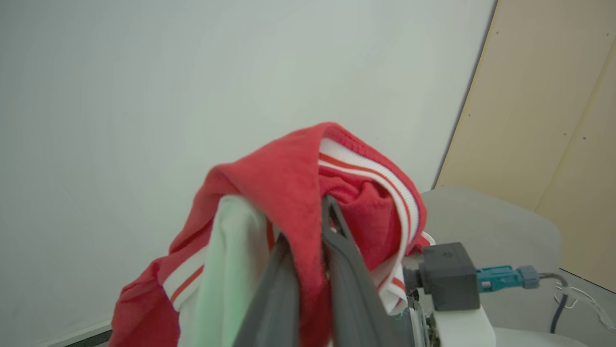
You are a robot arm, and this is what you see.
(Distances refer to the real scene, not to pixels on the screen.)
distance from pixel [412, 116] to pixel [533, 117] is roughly 72.9 cm
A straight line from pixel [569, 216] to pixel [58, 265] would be 202.5 cm long.
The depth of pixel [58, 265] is 47.5 cm.
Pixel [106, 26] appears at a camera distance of 40.8 cm.
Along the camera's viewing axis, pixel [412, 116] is 118.8 cm out.
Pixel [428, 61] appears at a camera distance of 111.3 cm.
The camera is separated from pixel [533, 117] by 125.6 cm.
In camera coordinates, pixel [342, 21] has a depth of 73.4 cm.
